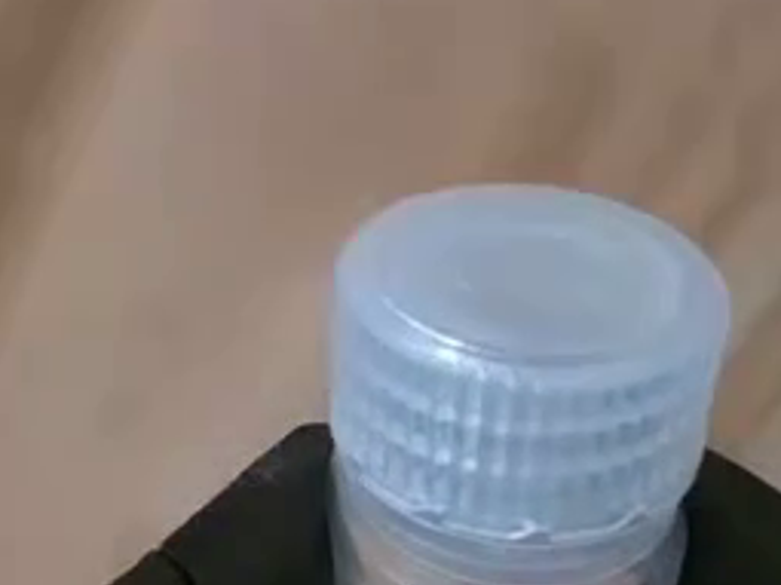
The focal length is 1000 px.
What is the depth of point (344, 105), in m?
0.130
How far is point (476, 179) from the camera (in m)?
0.131
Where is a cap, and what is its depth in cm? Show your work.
Pixel: (531, 366)
Edges: (332, 358), (717, 372)
Span in pixels = √((717 - 332)² + (372 - 358)²) = 385 px
Real span ≈ 3.1 cm
Distance from the camera = focal length × real span / span in pixels = 1000 × 3.1 / 385 = 8.1 cm
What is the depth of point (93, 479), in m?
0.163
